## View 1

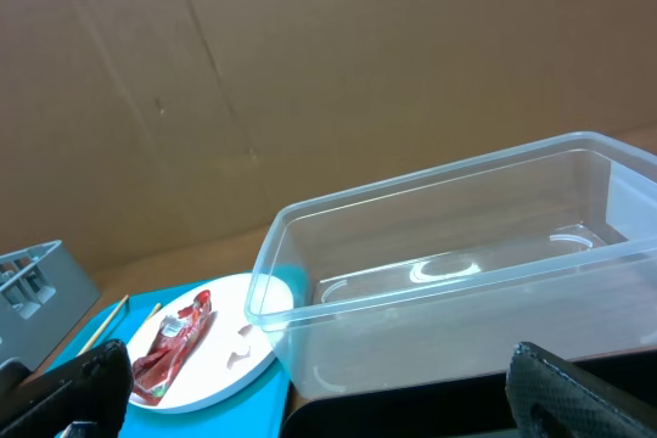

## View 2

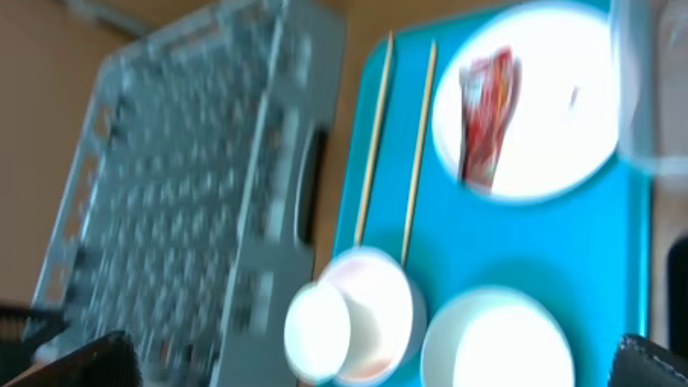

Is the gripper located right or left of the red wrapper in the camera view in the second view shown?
left

